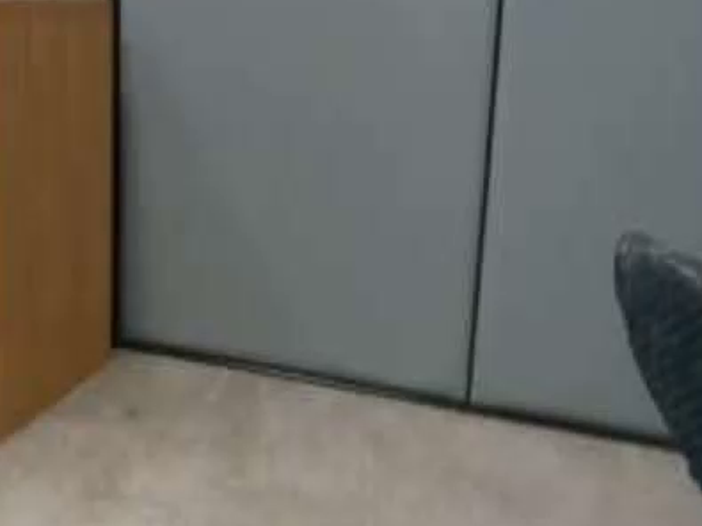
Measured from the camera, pixel column 66, row 139 is 3.7 ft away.
Pixel column 95, row 324 has a depth from the camera of 4.1 ft.
Out of pixel column 614, row 519 and pixel column 487, row 326, the one further from the camera is pixel column 487, row 326.
